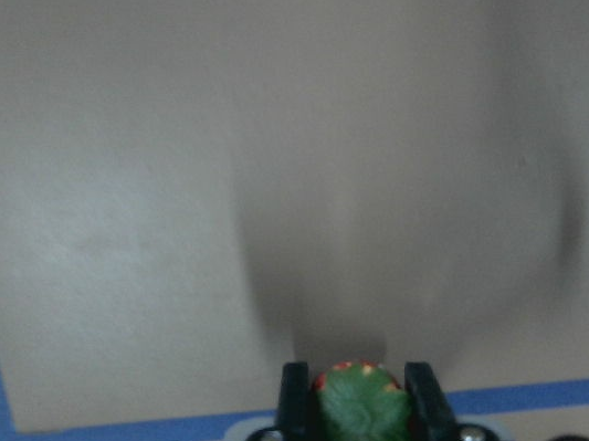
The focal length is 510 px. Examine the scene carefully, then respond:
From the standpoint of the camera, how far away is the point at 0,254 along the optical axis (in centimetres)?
14.5

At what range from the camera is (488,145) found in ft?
0.463

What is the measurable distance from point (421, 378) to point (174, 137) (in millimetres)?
96

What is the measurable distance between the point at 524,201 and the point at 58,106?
13.0 cm

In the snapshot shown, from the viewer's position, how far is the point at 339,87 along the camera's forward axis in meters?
0.135

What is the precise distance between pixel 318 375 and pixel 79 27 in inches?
4.37

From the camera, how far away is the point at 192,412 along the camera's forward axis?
0.162 metres

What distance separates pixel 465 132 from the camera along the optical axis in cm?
14.0

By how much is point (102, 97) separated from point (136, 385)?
0.085m

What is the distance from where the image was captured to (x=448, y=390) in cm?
16.5

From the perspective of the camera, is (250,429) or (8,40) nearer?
(8,40)

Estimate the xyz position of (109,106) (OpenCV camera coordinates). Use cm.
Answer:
(-4.8, -2.9, 13.4)

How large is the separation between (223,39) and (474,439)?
11.1 cm

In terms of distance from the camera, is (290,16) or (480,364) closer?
(290,16)

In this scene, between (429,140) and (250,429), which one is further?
(250,429)

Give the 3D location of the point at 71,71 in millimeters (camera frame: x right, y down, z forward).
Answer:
(-56, -38, 131)

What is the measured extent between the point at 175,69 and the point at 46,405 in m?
0.108

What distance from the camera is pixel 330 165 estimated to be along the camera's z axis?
14.1 cm

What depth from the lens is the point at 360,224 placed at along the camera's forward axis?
14.6cm

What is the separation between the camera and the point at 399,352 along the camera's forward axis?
0.524 ft

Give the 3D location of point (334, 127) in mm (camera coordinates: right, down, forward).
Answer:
(11, -25, 138)
